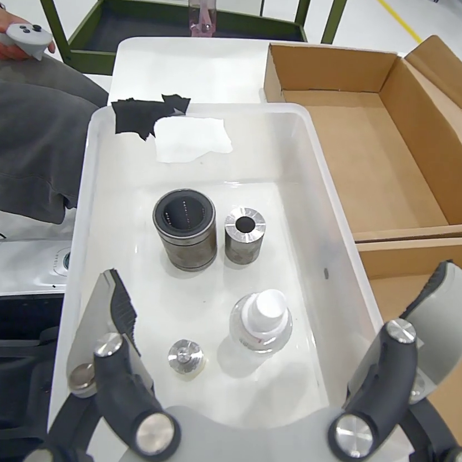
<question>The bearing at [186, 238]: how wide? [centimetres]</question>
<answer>4.7</answer>
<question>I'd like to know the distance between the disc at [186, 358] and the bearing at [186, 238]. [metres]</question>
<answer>0.092</answer>
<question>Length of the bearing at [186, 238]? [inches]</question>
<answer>3.1</answer>
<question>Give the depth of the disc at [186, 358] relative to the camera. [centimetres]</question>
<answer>19.6</answer>
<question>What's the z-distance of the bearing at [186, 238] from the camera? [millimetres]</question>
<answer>215</answer>
